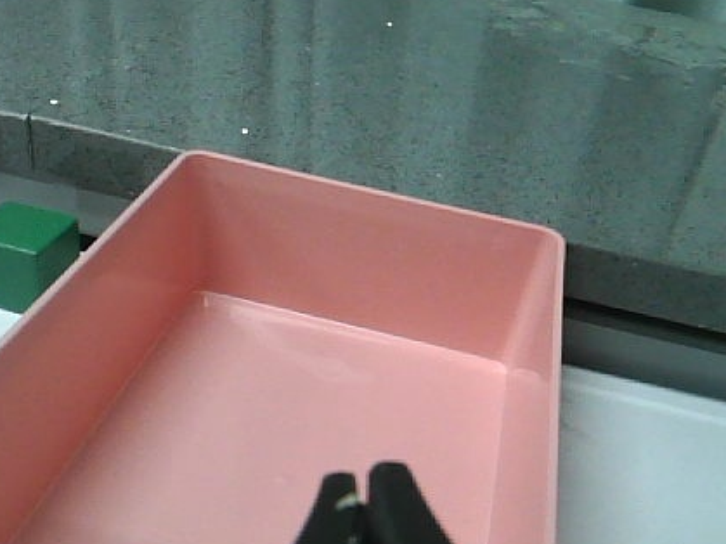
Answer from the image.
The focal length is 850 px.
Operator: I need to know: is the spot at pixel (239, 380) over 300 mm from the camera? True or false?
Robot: True
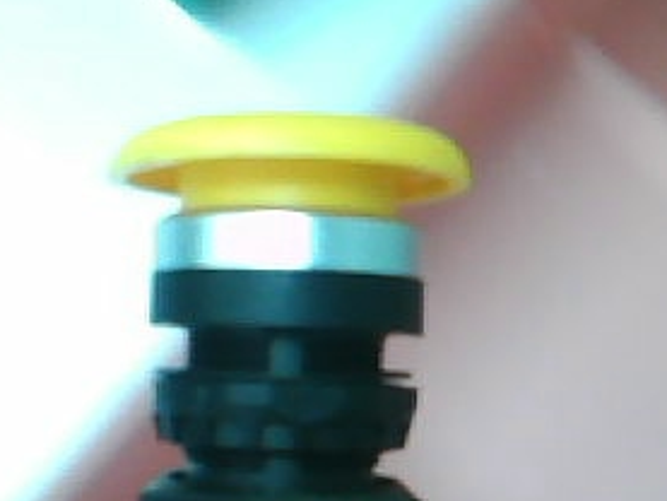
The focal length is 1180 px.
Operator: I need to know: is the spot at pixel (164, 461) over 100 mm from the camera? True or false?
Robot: True
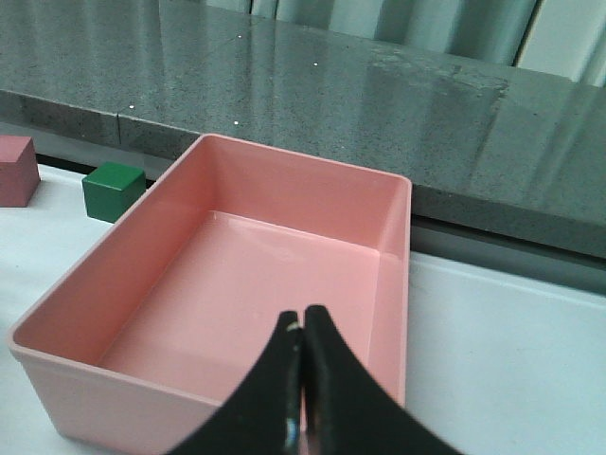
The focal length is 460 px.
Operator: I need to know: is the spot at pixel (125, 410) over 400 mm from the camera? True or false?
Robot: False
